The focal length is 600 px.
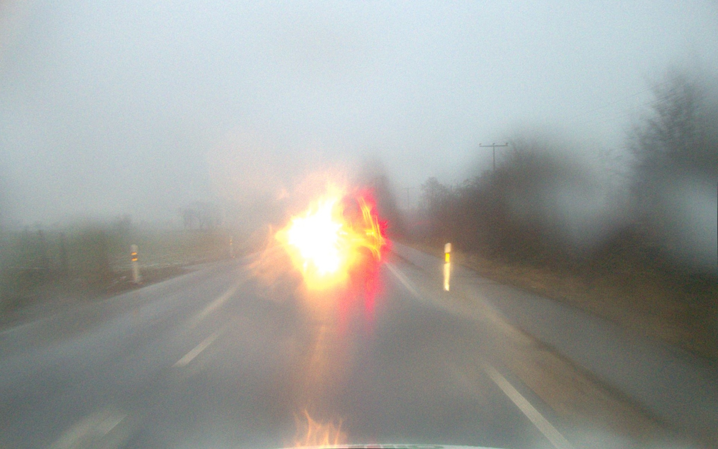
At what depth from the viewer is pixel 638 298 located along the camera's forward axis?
1298cm

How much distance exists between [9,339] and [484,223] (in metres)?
22.7

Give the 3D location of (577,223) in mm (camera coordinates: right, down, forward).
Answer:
(6520, 95, 18555)

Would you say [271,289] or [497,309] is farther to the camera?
[271,289]

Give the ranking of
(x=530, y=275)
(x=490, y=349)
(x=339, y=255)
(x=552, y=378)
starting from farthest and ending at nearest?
(x=339, y=255) > (x=530, y=275) > (x=490, y=349) > (x=552, y=378)

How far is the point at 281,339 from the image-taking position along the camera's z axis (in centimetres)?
812

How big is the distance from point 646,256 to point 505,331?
5.70 m

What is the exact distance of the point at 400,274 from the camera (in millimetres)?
18694

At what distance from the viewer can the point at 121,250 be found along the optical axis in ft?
55.8

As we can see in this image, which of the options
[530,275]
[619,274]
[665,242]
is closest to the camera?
[665,242]

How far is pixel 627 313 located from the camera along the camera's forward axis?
37.6ft

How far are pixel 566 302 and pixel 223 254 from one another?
2058cm

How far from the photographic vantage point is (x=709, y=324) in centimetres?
1019

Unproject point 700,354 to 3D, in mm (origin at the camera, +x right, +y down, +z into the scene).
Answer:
(4686, 1777, 8423)

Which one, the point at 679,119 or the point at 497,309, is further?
the point at 679,119

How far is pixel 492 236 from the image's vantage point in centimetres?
2730

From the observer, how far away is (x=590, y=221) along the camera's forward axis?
18057mm

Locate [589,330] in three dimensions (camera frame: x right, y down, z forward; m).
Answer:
(3.70, 1.72, 9.92)

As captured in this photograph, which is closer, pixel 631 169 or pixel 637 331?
pixel 637 331

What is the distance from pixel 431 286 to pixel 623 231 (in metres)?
5.36

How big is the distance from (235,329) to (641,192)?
15461 millimetres

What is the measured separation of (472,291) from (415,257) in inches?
76.5

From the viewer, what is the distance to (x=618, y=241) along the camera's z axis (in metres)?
16.4
